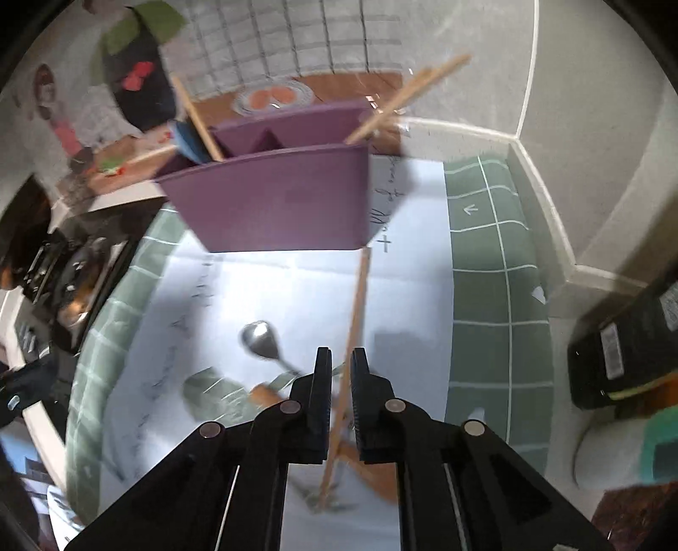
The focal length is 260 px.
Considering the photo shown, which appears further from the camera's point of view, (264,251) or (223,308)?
(264,251)

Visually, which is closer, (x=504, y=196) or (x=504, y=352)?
(x=504, y=352)

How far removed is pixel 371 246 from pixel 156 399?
24.5cm

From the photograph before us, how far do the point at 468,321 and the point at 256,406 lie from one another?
17.2cm

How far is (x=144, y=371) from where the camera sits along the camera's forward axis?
19.4 centimetres

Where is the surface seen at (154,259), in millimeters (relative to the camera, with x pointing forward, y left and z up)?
(257, 222, 34)

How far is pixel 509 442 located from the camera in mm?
127

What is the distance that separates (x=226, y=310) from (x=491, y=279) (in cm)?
23.0

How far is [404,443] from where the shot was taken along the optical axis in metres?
0.062

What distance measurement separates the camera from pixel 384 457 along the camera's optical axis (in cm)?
6.6

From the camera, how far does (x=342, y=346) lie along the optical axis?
189 millimetres

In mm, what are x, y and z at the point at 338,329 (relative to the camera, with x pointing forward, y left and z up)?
(196, -1, -32)

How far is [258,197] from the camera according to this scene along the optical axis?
0.182 m

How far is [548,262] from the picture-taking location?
16.3 cm

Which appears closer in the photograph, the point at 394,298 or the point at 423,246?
the point at 394,298

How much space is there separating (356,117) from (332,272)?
5.33 inches

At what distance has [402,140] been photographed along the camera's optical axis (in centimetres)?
27.6

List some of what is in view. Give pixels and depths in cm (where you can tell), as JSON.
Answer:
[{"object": "dark sauce bottle", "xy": [626, 339]}, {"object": "loose chopstick", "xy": [357, 305], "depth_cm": 20.4}, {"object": "teal-lidded jar", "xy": [626, 458]}, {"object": "holder", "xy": [276, 199], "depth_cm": 18.4}]
